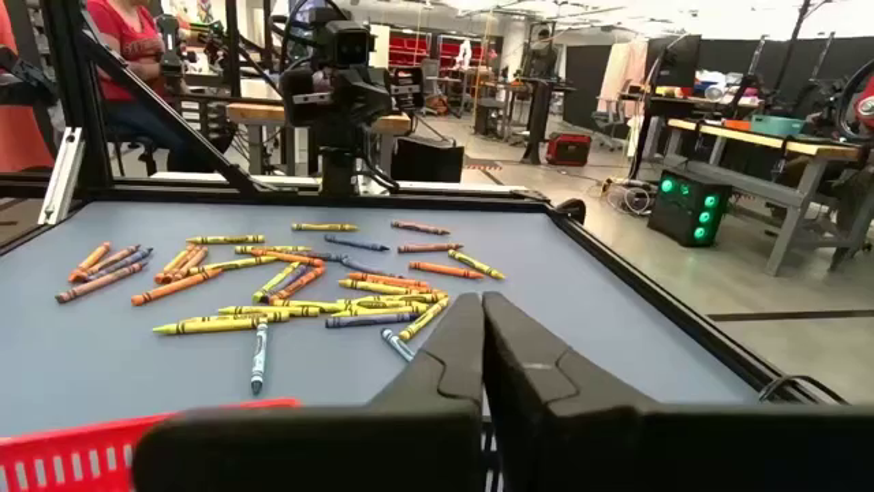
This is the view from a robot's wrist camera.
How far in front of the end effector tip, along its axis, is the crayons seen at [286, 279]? Approximately 33.2 cm.
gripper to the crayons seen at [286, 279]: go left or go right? Left.
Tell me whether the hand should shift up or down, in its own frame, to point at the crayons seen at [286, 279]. Down.
